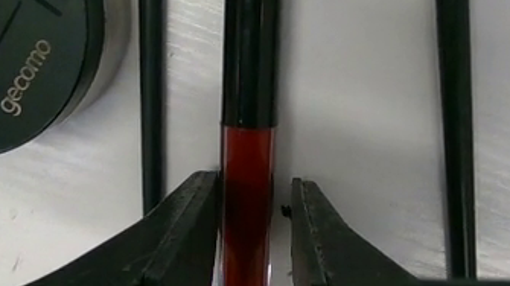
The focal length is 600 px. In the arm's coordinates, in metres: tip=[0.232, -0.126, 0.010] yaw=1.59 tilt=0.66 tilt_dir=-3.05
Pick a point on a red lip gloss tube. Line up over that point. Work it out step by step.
Red lip gloss tube: pixel (247, 90)
Spot straight below the gripper: (249, 191)
Error right in the picture ≈ 0.000 m
Error up in the picture ≈ 0.027 m
Picture right, in the arm's axes = (cos(yaw), sin(yaw)) = (cos(1.59), sin(1.59)) = (-0.019, 1.000)
Picture up, in the arm's axes = (-sin(yaw), cos(yaw)) = (-1.000, -0.019)
Move = error right × picture right + error up × picture up = 0.000 × (-0.019, 1.000) + 0.027 × (-1.000, -0.019) = (-0.027, -0.001) m
Goal = tip + move = (0.232, -0.126) + (-0.027, -0.001) = (0.205, -0.127) m
Length of the move = √((-0.027)² + (-0.001)²) = 0.027 m
Lined up before the move (within 0.02 m)? 0.027 ≥ 0.02, so no
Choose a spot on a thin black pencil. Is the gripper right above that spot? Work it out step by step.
Thin black pencil: pixel (149, 12)
Spot straight below the gripper: (249, 191)
Error right in the picture ≈ -0.024 m
Error up in the picture ≈ 0.043 m
Picture right, in the arm's axes = (cos(yaw), sin(yaw)) = (cos(1.59), sin(1.59)) = (-0.019, 1.000)
Picture up, in the arm's axes = (-sin(yaw), cos(yaw)) = (-1.000, -0.019)
Move = error right × picture right + error up × picture up = -0.024 × (-0.019, 1.000) + 0.043 × (-1.000, -0.019) = (-0.043, -0.025) m
Goal = tip + move = (0.232, -0.126) + (-0.043, -0.025) = (0.189, -0.151) m
Length of the move = √((-0.043)² + (-0.025)²) = 0.050 m
Lined up (within 0.02 m)? 0.050 ≥ 0.02, so no
